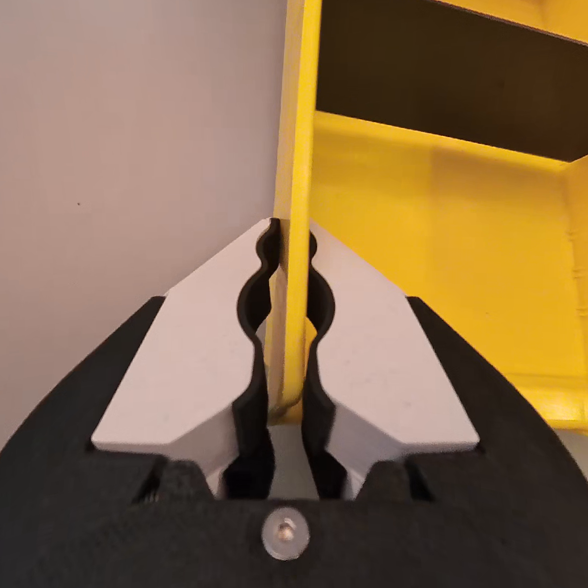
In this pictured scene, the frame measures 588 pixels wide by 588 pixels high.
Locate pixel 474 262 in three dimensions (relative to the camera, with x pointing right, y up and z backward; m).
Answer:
(0.102, 0.019, -0.222)

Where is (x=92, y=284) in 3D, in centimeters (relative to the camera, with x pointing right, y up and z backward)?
(-10.4, 0.6, -19.9)

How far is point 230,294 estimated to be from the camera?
0.096 meters

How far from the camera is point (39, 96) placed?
209mm

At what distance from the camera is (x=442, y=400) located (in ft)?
0.237

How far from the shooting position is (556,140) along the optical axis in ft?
0.709

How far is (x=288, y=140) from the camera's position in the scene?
129 mm

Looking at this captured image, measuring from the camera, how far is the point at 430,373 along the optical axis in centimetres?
7.7

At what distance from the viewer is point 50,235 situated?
20.0 centimetres

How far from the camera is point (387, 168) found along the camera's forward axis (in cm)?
21.5

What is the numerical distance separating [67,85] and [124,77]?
0.032 m

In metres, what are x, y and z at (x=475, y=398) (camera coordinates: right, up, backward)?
(0.032, -0.018, -0.073)

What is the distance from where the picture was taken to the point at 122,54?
219 mm
